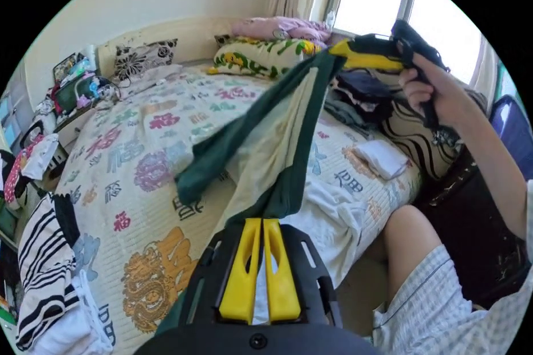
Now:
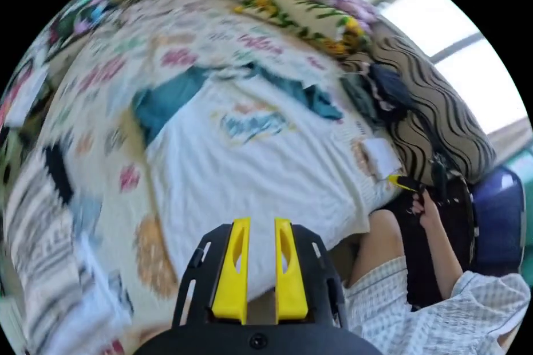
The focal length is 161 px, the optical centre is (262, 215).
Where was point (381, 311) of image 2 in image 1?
[431, 324]
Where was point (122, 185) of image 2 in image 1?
[116, 227]
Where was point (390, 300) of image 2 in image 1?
[439, 306]
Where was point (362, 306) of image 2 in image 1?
[404, 329]
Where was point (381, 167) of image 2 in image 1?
[384, 165]
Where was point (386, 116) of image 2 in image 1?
[372, 117]
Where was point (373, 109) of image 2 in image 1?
[357, 115]
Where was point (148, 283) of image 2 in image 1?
[131, 318]
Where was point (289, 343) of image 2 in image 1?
on the gripper
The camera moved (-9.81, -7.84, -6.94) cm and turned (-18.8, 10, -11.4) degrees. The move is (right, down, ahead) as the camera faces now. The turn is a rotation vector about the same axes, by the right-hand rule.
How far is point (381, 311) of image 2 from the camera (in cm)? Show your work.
Same point in image 1: (431, 324)
Lens distortion: too large to triangulate
Estimated depth: about 38.4 cm
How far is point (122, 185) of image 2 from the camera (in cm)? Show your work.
Same point in image 1: (116, 227)
Lens distortion: too large to triangulate
Estimated depth: about 32.8 cm
